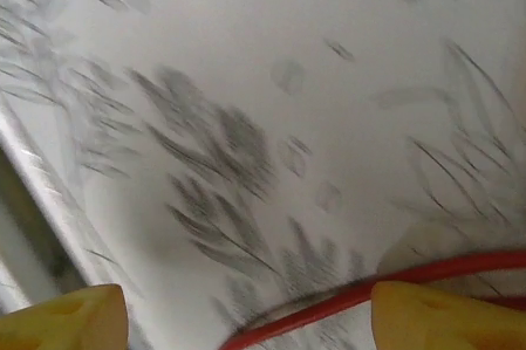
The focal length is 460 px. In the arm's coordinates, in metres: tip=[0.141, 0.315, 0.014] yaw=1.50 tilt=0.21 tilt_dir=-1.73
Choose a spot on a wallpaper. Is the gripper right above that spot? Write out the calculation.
Wallpaper: at (253, 52)
Going straight down, the gripper lands at: (259, 284)
Offset right in the picture ≈ 0.000 m
Offset up in the picture ≈ 0.051 m
Picture right, in the arm's axes = (cos(yaw), sin(yaw)) = (cos(1.50), sin(1.50)) = (0.071, 0.997)
Picture up, in the arm's axes = (-sin(yaw), cos(yaw)) = (-0.997, 0.071)
Move = offset right · picture right + offset up · picture up = 0.000 · (0.071, 0.997) + 0.051 · (-0.997, 0.071) = (-0.051, 0.004) m
New position = tip + move = (0.141, 0.315) + (-0.051, 0.004) = (0.090, 0.319) m
Distance to move = √((-0.051)² + 0.004²) = 0.051 m
Lined up (within 0.02 m)? 0.051 ≥ 0.02, so no
